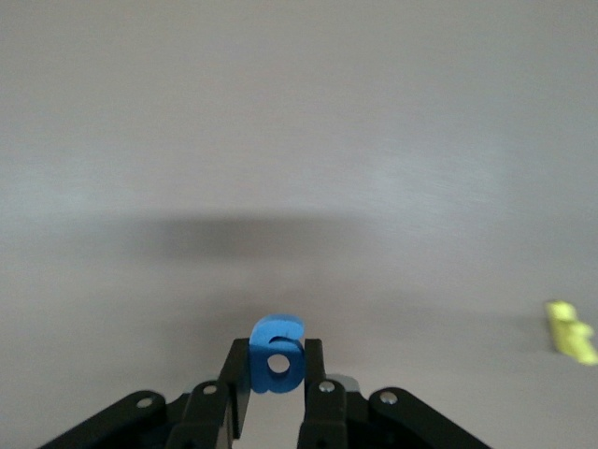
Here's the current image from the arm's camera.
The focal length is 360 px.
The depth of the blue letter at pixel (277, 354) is 14.6 centimeters.
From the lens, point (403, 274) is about 23.2 centimeters away.
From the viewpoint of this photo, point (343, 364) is 23.7 centimeters away.
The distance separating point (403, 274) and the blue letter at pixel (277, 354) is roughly 11.6 centimeters.
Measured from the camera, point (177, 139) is 23.8 centimeters away.
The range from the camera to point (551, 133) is 22.2 centimeters.
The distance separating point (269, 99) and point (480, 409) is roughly 24.3 centimeters.
